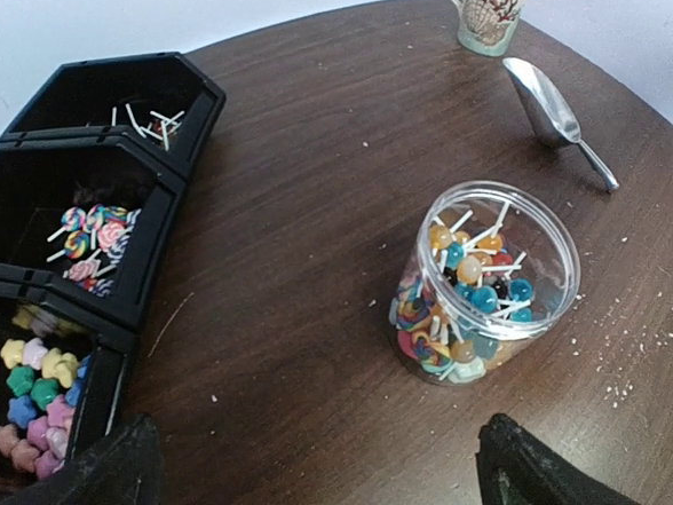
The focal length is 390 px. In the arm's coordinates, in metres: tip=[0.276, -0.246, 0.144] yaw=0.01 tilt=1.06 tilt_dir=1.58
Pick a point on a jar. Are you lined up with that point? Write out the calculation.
Jar: pixel (488, 282)
Going straight down, the gripper lands at: (318, 467)
Error right in the image ≈ 0.093 m
Error up in the image ≈ 0.089 m
Image right, in the arm's axes = (cos(yaw), sin(yaw)) = (cos(0.01), sin(0.01)) = (1.000, 0.010)
Image up, in the arm's axes = (-sin(yaw), cos(yaw)) = (-0.010, 1.000)
Move = error right × image right + error up × image up = 0.093 × (1.000, 0.010) + 0.089 × (-0.010, 1.000) = (0.092, 0.090) m
Goal = tip + move = (0.276, -0.246) + (0.092, 0.090) = (0.368, -0.156) m
Distance to move = √(0.092² + 0.090²) = 0.129 m
Lined up (within 0.02 m)? 0.129 ≥ 0.02, so no
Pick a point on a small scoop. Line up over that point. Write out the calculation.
Small scoop: pixel (552, 118)
Going straight down, the gripper lands at: (318, 467)
Error right in the image ≈ 0.232 m
Error up in the image ≈ 0.283 m
Image right, in the arm's axes = (cos(yaw), sin(yaw)) = (cos(0.01), sin(0.01)) = (1.000, 0.010)
Image up, in the arm's axes = (-sin(yaw), cos(yaw)) = (-0.010, 1.000)
Move = error right × image right + error up × image up = 0.232 × (1.000, 0.010) + 0.283 × (-0.010, 1.000) = (0.229, 0.285) m
Goal = tip + move = (0.276, -0.246) + (0.229, 0.285) = (0.505, 0.039) m
Distance to move = √(0.229² + 0.285²) = 0.366 m
Lined up already (within 0.02 m)? 0.366 ≥ 0.02, so no
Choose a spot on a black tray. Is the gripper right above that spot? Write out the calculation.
Black tray: pixel (71, 107)
Going straight down, the gripper lands at: (318, 467)
Error right in the image ≈ -0.254 m
Error up in the image ≈ 0.286 m
Image right, in the arm's axes = (cos(yaw), sin(yaw)) = (cos(0.01), sin(0.01)) = (1.000, 0.010)
Image up, in the arm's axes = (-sin(yaw), cos(yaw)) = (-0.010, 1.000)
Move = error right × image right + error up × image up = -0.254 × (1.000, 0.010) + 0.286 × (-0.010, 1.000) = (-0.257, 0.283) m
Goal = tip + move = (0.276, -0.246) + (-0.257, 0.283) = (0.019, 0.037) m
Distance to move = √((-0.257)² + 0.283²) = 0.382 m
Lined up (within 0.02 m)? 0.382 ≥ 0.02, so no
